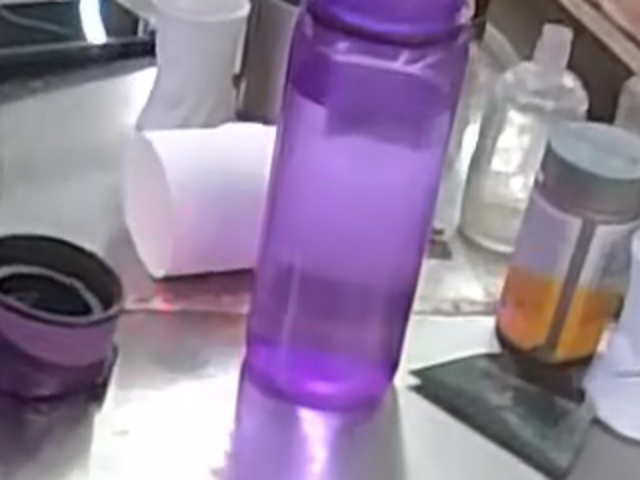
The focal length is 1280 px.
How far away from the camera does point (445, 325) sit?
0.65 m

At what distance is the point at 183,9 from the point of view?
0.73m

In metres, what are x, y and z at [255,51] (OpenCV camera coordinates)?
(-0.041, -0.118, 0.793)

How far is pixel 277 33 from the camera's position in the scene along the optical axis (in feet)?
2.44

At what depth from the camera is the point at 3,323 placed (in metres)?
0.52

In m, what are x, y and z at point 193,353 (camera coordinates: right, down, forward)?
(-0.058, 0.052, 0.586)

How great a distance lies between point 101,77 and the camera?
0.84m

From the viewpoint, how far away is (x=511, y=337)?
2.066 ft

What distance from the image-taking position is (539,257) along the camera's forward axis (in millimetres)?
597

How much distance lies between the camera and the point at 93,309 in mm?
543

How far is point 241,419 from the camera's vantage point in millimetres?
583
